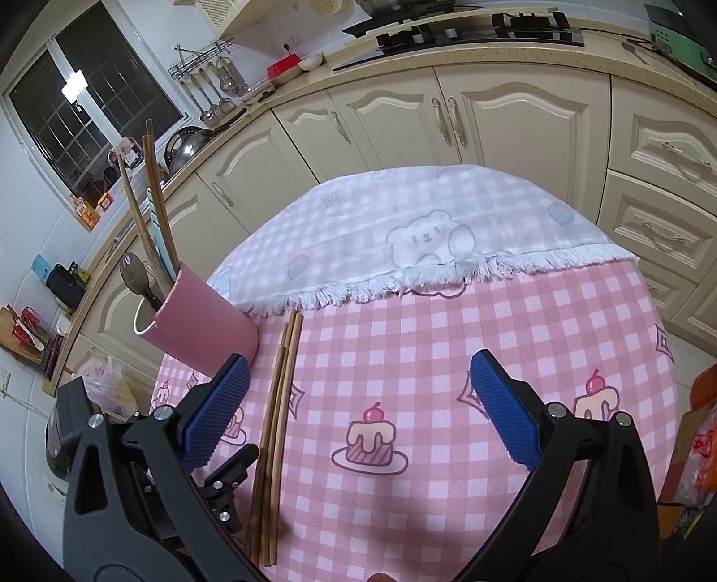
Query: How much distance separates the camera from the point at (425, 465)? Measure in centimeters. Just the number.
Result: 13.9
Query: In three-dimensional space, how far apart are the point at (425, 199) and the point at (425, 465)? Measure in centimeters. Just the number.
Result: 24.4
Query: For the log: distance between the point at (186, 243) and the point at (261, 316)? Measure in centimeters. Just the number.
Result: 92.7
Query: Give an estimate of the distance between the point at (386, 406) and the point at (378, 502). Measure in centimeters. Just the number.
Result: 7.1
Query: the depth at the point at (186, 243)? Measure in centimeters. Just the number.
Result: 96.4
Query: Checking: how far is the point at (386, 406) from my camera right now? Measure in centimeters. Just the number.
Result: 17.5
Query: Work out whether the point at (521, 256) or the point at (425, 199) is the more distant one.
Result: point at (425, 199)
